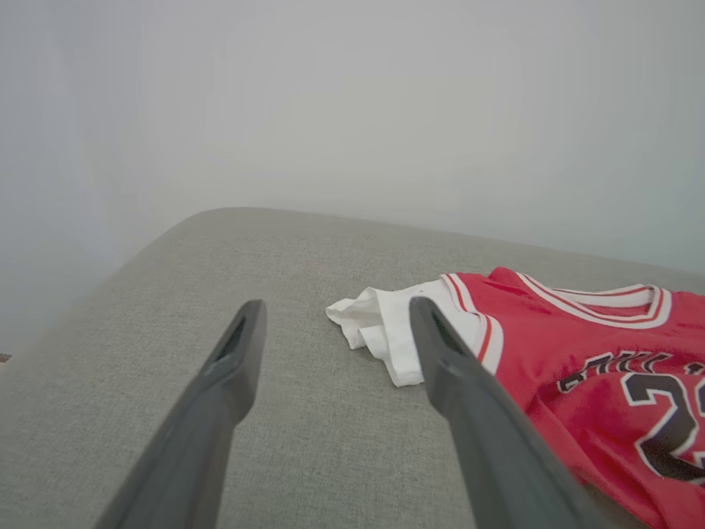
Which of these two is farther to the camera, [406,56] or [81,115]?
[81,115]

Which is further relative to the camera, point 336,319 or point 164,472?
point 336,319

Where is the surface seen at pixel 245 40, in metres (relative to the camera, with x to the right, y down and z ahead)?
(-0.164, -0.345, 0.542)

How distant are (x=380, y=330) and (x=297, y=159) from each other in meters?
0.446

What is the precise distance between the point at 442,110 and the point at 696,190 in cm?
42.2

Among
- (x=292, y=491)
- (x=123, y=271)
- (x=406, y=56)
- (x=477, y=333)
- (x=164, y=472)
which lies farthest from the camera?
(x=406, y=56)

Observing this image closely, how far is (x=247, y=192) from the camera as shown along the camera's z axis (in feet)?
2.220

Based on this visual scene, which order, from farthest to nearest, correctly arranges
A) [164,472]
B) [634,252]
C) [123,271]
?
[634,252]
[123,271]
[164,472]

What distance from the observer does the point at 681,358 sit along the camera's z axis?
26.8cm

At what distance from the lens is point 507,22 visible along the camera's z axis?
483 millimetres

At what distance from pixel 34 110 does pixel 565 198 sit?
3.035ft

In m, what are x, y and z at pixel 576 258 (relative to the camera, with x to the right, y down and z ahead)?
(0.272, -0.007, 0.447)

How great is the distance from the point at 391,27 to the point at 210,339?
0.482 meters

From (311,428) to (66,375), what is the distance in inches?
7.55

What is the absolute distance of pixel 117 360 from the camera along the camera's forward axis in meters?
0.274

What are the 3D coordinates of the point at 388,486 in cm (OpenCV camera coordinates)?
(2.1, 12.7, 21.0)

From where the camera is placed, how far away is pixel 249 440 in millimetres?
226

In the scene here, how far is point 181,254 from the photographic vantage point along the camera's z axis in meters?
0.413

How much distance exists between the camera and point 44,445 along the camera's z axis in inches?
8.57

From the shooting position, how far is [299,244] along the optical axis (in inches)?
16.82

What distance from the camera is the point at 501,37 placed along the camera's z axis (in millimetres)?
494

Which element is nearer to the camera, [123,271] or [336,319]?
[336,319]

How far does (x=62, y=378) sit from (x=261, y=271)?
0.186 m
